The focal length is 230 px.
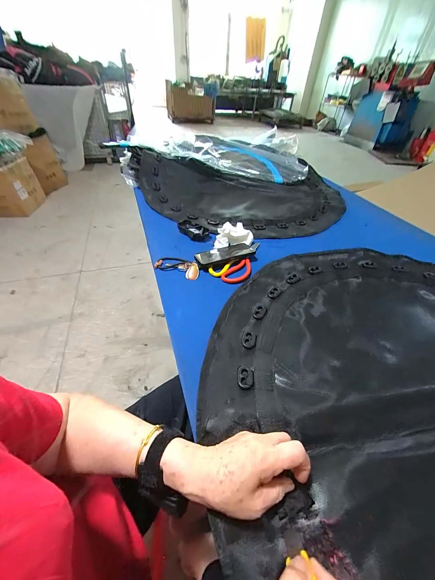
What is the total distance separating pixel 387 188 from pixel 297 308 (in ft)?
5.134

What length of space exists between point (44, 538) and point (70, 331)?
1350 millimetres

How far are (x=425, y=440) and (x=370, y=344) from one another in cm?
17.2

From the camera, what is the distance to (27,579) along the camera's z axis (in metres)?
0.150

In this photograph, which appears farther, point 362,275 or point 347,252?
point 347,252

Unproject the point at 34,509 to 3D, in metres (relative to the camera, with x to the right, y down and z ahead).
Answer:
(-0.140, 0.167, 0.175)

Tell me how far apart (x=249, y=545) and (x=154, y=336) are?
1.091 m

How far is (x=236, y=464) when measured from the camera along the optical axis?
0.853ft

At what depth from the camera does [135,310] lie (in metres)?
1.410

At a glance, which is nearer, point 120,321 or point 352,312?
point 352,312

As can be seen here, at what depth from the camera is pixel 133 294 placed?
151.4cm

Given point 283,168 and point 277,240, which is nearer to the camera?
point 277,240

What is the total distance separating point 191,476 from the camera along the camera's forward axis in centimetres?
26.1

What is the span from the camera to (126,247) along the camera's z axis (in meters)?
1.910

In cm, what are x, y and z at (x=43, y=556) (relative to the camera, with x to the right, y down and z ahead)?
(-12.3, 18.8, 16.2)

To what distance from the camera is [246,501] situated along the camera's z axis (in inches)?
9.65

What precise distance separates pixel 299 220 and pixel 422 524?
0.793m

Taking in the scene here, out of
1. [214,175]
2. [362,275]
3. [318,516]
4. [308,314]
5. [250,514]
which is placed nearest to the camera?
[250,514]

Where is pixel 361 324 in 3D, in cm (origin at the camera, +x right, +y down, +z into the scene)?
(32.1, 7.6, 51.1)

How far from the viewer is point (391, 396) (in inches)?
15.46

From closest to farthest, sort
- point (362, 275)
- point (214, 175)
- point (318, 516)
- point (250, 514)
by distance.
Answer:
point (250, 514)
point (318, 516)
point (362, 275)
point (214, 175)

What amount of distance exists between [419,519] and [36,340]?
159.7 cm

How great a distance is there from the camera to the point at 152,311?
139.8cm
